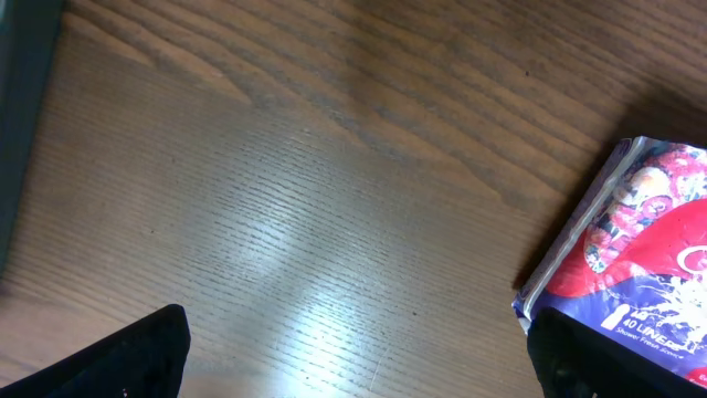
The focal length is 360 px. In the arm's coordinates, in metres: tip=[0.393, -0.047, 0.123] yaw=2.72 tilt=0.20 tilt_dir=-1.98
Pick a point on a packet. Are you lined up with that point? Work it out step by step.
Packet: at (652, 243)
Where the gripper would land: (355, 199)
Gap right in the image: about 0.143 m
Gap up in the image: about -0.005 m
Image right, in the arm's axes = (cos(yaw), sin(yaw)) = (cos(2.72), sin(2.72)) = (-0.912, 0.409)
Image up, in the arm's axes = (-sin(yaw), cos(yaw)) = (-0.409, -0.912)
Move = gap right * image right + gap up * image up = 0.143 * (-0.912, 0.409) + (-0.005) * (-0.409, -0.912) = (-0.128, 0.063) m
Goal = tip + move = (0.393, -0.047) + (-0.128, 0.063) = (0.265, 0.016) m
Length of the move = sqrt((-0.128)^2 + 0.063^2) = 0.143 m
Lined up (within 0.02 m)? 0.143 >= 0.02, so no
